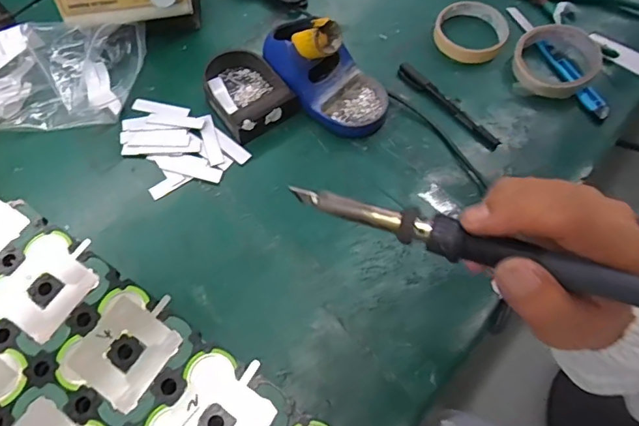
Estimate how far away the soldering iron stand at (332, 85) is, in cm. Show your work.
Opposite edges: (286, 22), (374, 133)
Actual size across the line of sight ≈ 15.0 cm
Size in pixels = √((374 - 286)² + (133 - 22)²) = 142 px
Focal length ≈ 500 px
Depth = focal length · actual size / size in pixels = 500 · 15.0 / 142 = 52.8 cm
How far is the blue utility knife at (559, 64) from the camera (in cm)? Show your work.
Opposite edges: (508, 8), (606, 118)
Actual size across the line of sight ≈ 17.1 cm
Size in pixels = √((606 - 508)² + (118 - 8)²) = 147 px
Depth = focal length · actual size / size in pixels = 500 · 17.1 / 147 = 58.2 cm
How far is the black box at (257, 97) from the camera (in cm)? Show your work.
Opposite edges: (216, 56), (272, 126)
Actual size across the line of sight ≈ 9.9 cm
Size in pixels = √((272 - 216)² + (126 - 56)²) = 90 px
Depth = focal length · actual size / size in pixels = 500 · 9.9 / 90 = 55.0 cm
